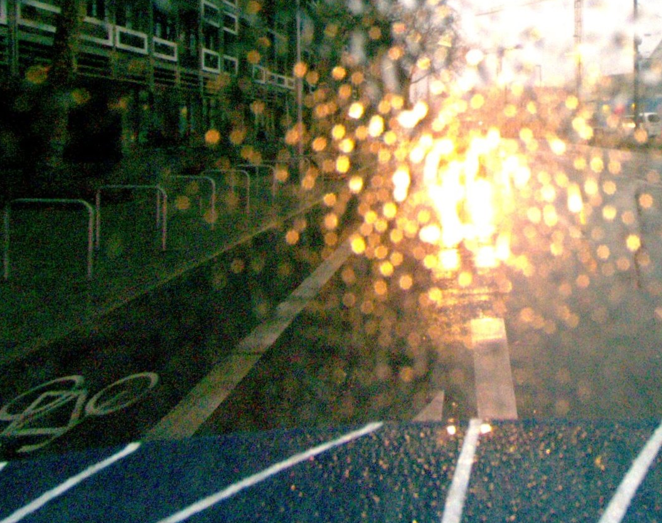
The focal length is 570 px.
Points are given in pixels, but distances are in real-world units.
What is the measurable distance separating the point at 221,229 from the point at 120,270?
289 cm

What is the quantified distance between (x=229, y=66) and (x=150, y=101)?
30.0 feet

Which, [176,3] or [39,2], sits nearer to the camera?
[39,2]

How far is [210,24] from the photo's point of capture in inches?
1289

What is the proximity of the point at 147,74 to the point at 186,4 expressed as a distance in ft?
16.0

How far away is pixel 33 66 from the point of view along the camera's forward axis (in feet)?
67.3

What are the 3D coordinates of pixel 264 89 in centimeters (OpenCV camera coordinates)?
(-424, -1145, 3920)

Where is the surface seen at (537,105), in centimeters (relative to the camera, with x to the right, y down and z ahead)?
(2523, -1854, 6496)

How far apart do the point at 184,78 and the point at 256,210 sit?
1767 centimetres

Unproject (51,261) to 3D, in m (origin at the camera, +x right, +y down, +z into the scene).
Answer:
(-3.41, -0.11, 8.70)

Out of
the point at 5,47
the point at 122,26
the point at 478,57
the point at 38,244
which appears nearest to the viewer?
the point at 38,244

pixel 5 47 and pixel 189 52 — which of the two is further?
pixel 189 52

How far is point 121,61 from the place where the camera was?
23.1 metres

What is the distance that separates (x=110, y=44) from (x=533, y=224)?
61.8 feet

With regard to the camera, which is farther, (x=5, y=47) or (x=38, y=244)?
(x=5, y=47)

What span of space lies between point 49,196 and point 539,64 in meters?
59.7

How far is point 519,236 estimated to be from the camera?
8.34 meters

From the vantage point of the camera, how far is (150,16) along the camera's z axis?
24.5 meters

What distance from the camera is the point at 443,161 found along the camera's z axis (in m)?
20.8

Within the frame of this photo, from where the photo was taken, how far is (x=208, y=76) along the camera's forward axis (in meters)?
30.2

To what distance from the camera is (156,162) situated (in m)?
27.5

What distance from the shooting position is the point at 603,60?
1454 inches

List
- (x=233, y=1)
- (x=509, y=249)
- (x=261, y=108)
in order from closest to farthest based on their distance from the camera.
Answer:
1. (x=509, y=249)
2. (x=233, y=1)
3. (x=261, y=108)
